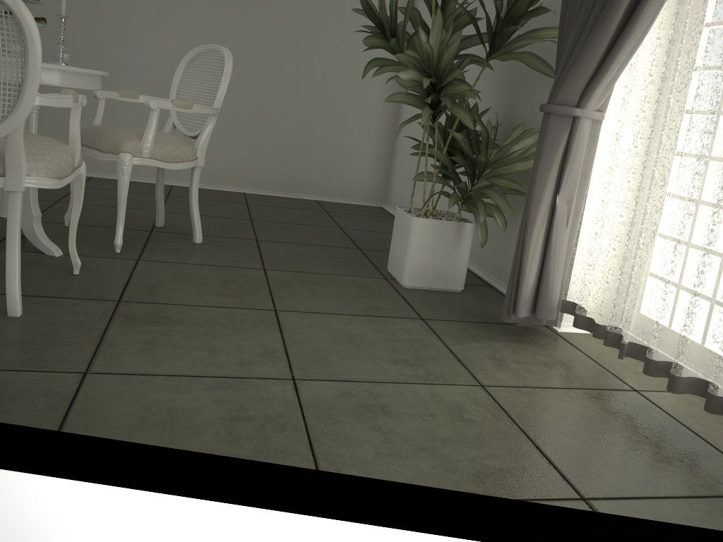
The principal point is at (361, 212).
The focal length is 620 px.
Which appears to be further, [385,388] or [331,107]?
[331,107]

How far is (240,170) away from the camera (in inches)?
207

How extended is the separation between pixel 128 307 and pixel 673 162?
1.98m

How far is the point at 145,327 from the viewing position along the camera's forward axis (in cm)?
211

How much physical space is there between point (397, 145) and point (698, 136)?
3474mm

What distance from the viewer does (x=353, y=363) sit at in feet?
6.74

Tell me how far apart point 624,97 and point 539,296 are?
81cm

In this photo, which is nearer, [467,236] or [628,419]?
[628,419]

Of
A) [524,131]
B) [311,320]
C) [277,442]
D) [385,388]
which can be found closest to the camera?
[277,442]

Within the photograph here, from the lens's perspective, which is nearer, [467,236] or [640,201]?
[640,201]

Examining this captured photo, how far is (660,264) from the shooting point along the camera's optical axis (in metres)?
2.12

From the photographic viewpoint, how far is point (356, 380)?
1.93 metres

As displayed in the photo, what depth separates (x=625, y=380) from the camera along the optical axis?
2.25 m

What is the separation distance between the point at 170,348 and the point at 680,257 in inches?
64.5

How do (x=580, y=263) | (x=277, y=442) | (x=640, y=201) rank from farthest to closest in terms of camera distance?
(x=580, y=263), (x=640, y=201), (x=277, y=442)

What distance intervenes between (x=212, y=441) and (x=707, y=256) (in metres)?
1.49

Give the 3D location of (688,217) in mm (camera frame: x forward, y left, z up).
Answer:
(1951, -1022, -15)

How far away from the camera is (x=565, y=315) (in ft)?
8.95

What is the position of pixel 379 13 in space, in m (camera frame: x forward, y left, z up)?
(2.87, -0.08, 0.92)

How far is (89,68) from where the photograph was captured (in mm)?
4858

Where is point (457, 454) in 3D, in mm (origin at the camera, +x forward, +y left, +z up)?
(1585, -245, -616)

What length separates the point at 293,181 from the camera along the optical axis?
212 inches

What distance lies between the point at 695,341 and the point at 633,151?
2.36 ft
